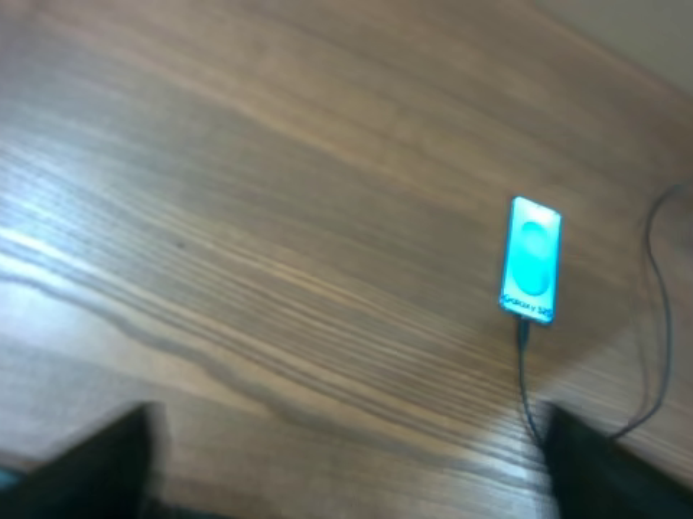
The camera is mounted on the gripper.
camera range to the point at [230, 451]	0.390 metres
the point at [189, 65] rearward offset from the point at [123, 291]	0.080 metres
closer: the point at [42, 345] or the point at [572, 228]	the point at [42, 345]
front-most of the point at [169, 307], the point at [653, 208]	the point at [169, 307]
